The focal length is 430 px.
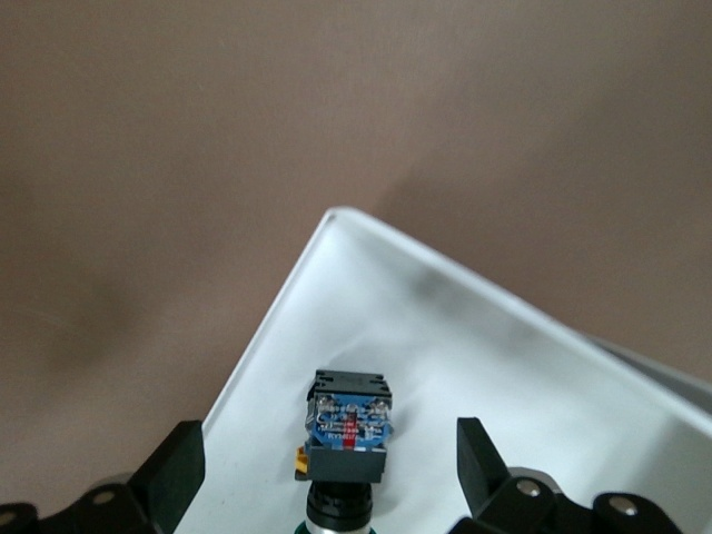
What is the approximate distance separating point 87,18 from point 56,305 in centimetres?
16.8

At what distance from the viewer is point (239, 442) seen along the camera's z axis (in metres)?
0.26

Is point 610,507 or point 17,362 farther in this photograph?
point 17,362

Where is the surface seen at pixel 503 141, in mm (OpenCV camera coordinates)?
(92, -81, 274)

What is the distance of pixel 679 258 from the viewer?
0.29 meters

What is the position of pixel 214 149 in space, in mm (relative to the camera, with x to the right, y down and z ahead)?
(-87, -72, 259)

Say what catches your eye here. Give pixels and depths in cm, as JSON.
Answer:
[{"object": "button", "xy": [348, 429], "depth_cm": 21.7}]

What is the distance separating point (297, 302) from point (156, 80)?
0.508ft

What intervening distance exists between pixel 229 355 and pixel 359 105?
0.576ft

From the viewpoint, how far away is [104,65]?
0.24m

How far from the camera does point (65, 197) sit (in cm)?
25.2

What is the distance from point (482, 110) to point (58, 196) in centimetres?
26.2

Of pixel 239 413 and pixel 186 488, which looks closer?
pixel 186 488

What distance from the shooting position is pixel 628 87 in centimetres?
27.6

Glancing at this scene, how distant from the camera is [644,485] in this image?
231 mm

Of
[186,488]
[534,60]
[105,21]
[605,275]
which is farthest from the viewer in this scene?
[605,275]

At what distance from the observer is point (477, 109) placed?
270mm

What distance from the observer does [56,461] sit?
0.27 m
